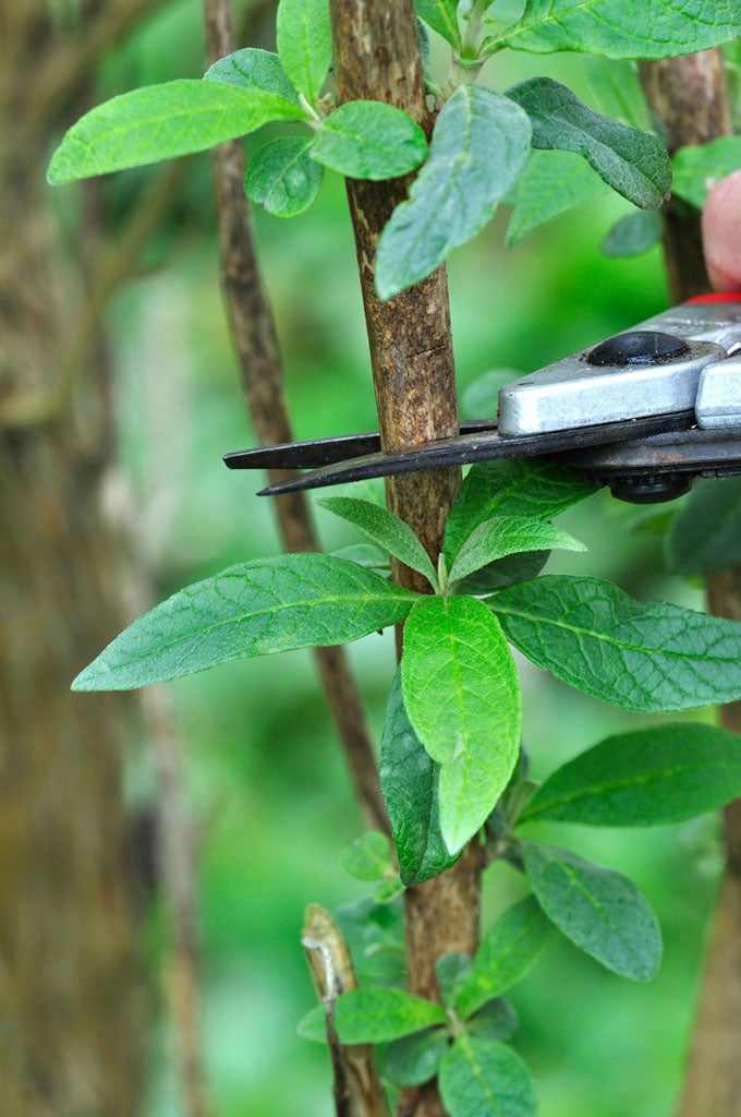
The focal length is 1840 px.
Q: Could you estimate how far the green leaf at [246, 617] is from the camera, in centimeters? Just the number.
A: 26.9
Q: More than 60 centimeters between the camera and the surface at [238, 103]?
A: Nope
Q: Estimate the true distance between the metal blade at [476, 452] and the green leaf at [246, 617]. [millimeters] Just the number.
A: 42
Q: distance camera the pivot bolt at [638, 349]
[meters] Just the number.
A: 0.290
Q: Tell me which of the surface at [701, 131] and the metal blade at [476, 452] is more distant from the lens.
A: surface at [701, 131]
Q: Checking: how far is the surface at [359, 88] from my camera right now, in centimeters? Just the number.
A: 25.9
